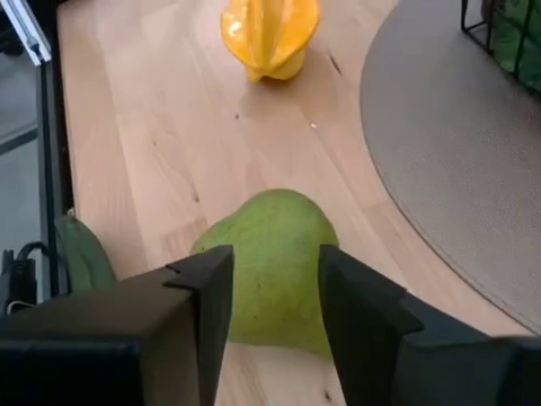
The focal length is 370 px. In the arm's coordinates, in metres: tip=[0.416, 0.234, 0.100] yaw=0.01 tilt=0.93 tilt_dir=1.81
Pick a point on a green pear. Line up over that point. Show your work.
Green pear: pixel (272, 263)
Spot straight below the gripper: (297, 308)
Error right in the picture ≈ -0.008 m
Error up in the picture ≈ 0.017 m
Picture right, in the arm's axes = (cos(yaw), sin(yaw)) = (cos(0.01), sin(0.01)) = (1.000, 0.010)
Picture up, in the arm's axes = (-sin(yaw), cos(yaw)) = (-0.010, 1.000)
Move = error right × picture right + error up × picture up = -0.008 × (1.000, 0.010) + 0.017 × (-0.010, 1.000) = (-0.008, 0.017) m
Target = tip + move = (0.416, 0.234) + (-0.008, 0.017) = (0.408, 0.251) m
Length of the move = √((-0.008)² + 0.017²) = 0.019 m
Lined up before the move (within 0.02 m)? 0.019 < 0.02, so yes
